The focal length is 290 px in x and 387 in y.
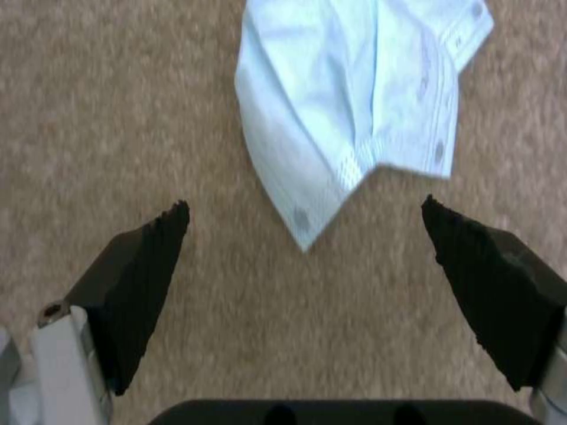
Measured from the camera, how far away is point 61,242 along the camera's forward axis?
0.135 m

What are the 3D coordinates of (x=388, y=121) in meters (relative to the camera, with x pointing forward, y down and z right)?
(0.119, -0.028, 0.043)

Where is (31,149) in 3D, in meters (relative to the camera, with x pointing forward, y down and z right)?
(0.145, -0.024, -0.128)

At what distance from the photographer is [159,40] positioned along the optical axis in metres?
0.149

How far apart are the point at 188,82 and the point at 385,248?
0.112m

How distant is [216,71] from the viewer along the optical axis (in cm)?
14.4

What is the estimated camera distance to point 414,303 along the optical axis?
0.121m

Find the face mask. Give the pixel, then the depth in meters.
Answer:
[354,112], 0.116 meters

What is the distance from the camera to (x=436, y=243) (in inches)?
4.39

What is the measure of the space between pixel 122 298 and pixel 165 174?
0.071 meters

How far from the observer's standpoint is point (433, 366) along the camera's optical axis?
117 millimetres

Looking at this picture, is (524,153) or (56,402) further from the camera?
(524,153)

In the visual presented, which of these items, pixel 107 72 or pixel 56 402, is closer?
pixel 56 402

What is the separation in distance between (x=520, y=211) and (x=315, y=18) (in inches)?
4.24

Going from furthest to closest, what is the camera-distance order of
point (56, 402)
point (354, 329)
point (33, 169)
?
point (33, 169) > point (354, 329) > point (56, 402)

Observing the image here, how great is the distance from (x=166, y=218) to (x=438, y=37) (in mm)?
131

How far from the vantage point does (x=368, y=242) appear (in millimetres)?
126

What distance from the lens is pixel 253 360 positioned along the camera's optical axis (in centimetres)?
12.2
